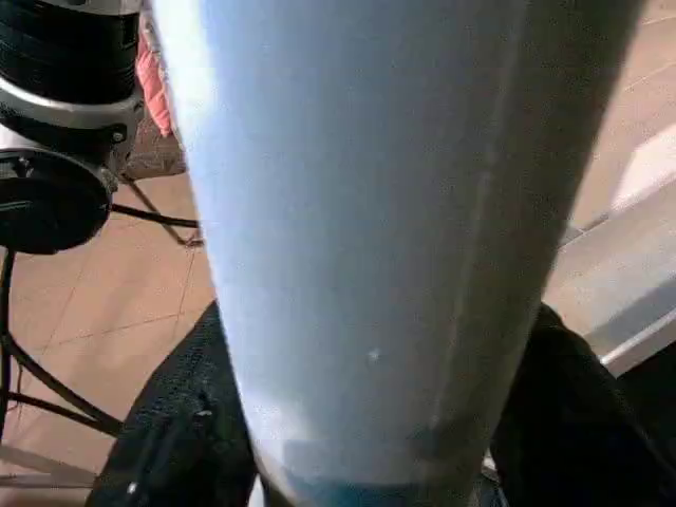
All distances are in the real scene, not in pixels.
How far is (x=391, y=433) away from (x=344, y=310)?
24mm

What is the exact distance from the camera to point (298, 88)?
0.127 ft

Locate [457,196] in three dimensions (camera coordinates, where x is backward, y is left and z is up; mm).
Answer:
(-43, -12, 6)

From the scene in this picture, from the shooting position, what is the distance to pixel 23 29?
21.5cm

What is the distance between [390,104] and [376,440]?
1.89 inches

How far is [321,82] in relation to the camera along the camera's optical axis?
0.125 feet

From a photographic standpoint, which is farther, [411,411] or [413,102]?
[411,411]

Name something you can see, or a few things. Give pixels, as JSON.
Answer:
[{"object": "tan tiled floor", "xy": [94, 307]}]

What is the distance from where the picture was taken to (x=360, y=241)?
4.5cm

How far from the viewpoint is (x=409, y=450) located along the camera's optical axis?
0.064 m

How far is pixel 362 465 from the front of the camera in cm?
6.5

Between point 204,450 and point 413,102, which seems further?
point 204,450

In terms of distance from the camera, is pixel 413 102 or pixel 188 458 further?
pixel 188 458

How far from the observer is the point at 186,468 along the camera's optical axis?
6.1 cm

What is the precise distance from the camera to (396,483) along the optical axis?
0.068 metres

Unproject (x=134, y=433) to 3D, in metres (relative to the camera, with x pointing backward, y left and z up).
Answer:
(-0.063, 0.031, -0.027)
